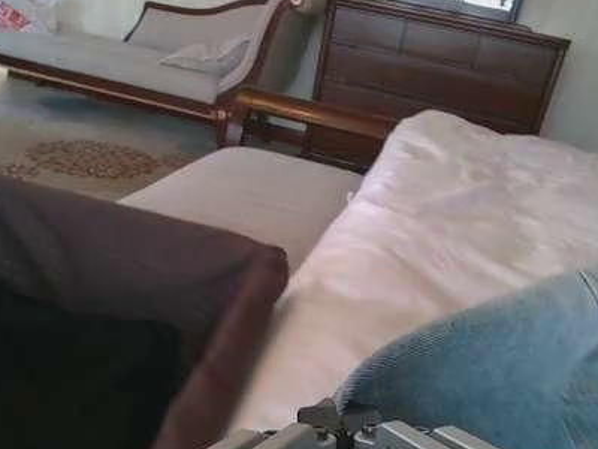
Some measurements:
pixel (295,124) depth from viewpoint (m): 3.66
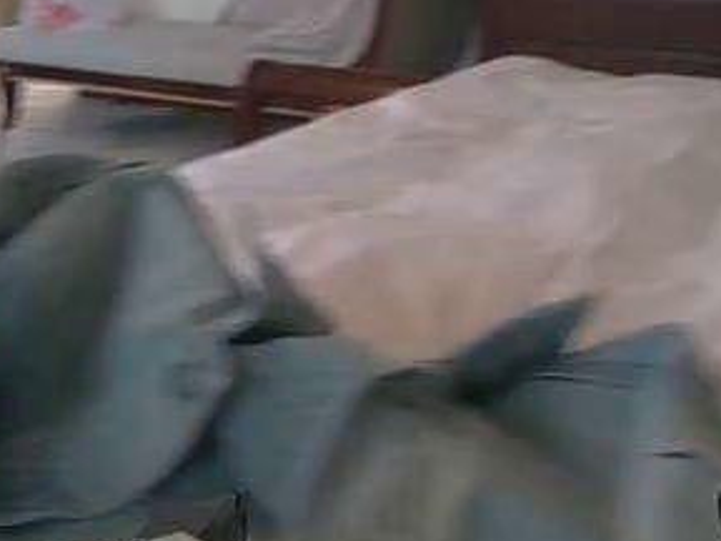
pixel (304,231) depth from viewpoint (m): 0.79
